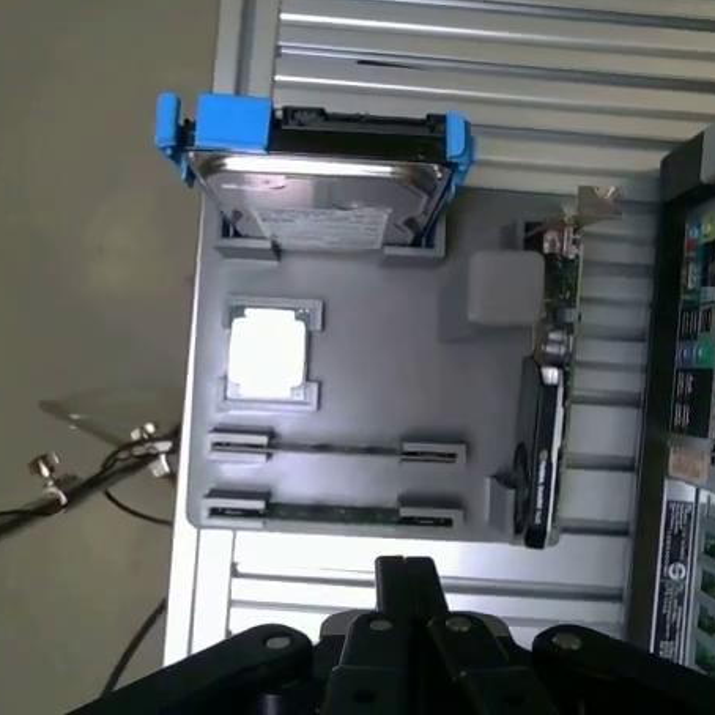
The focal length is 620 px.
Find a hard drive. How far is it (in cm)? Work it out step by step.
Location: (300, 178)
Edges: (179, 165), (455, 189)
Apparent size = sqrt((455 - 179)^2 + (189 - 165)^2) = 277 px
True size ≈ 10.9 cm
Distance = focal length * true size / apparent size = 620 * 10.9 / 277 = 24.4 cm
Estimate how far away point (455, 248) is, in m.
0.37
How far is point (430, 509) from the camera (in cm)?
34.4
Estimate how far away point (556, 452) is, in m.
0.29
